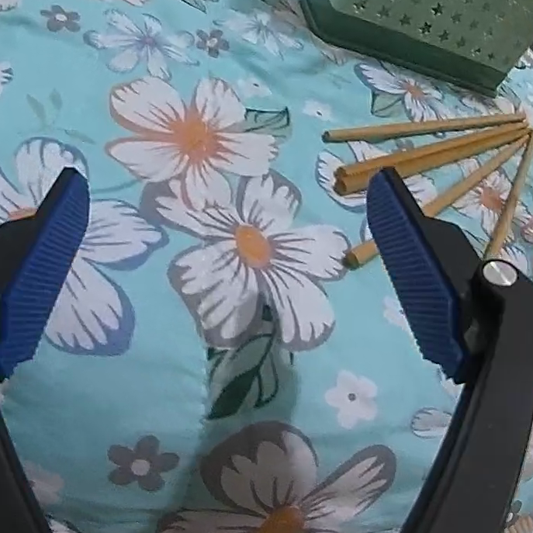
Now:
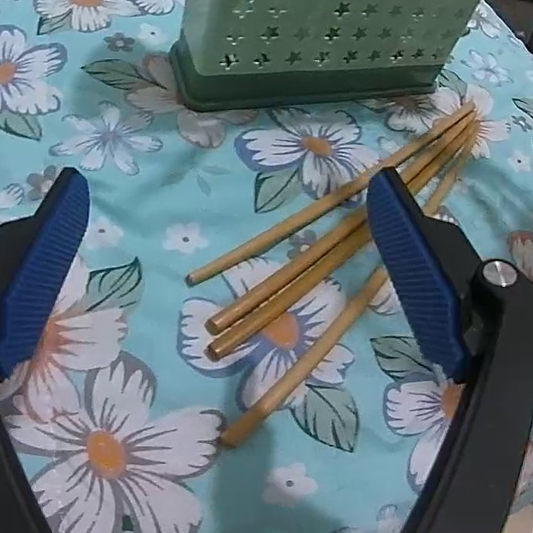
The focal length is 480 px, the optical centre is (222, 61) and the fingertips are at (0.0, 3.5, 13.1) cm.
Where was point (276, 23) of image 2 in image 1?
out of view
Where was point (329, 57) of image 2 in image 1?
[429, 30]
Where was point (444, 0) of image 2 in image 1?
[521, 13]
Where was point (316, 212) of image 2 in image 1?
[416, 129]
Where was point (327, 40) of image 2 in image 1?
[432, 14]
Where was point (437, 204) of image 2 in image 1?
[497, 164]
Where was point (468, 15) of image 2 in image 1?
[530, 44]
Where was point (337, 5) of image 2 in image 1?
out of view
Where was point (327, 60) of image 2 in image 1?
[427, 32]
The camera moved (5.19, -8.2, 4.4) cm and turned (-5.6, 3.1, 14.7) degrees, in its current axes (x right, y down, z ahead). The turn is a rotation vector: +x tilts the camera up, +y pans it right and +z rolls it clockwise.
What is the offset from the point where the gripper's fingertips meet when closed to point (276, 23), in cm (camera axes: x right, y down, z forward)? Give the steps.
Same point in image 1: out of view, so can't triangulate
Depth by eye ≈ 23.6 cm
Right of the camera = (x - centre x) × depth / focal length = (276 - 222) × 23.6 / 480 = 2.7 cm
Down from the camera = (y - centre y) × depth / focal length = (23 - 61) × 23.6 / 480 = -1.9 cm
From the fingertips = (right, down, depth) - fingertips = (2.7, -1.9, 23.6) - (0.0, 3.5, 13.1) = (2.7, -5.4, 10.5) cm
If I closed now, would that point be between the fingertips? no
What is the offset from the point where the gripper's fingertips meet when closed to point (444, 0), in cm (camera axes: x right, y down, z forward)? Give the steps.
Same point in image 1: (521, 13)
Lens distortion: too large to triangulate
Depth by eye ≈ 26.1 cm
Right of the camera ≈ 13.2 cm
Down from the camera ≈ -3.6 cm
From the fingertips = (right, down, depth) - fingertips = (13.2, -3.6, 26.1) - (0.0, 3.5, 13.1) = (13.2, -7.1, 13.0) cm
If I closed now, would that point be between the fingertips? no
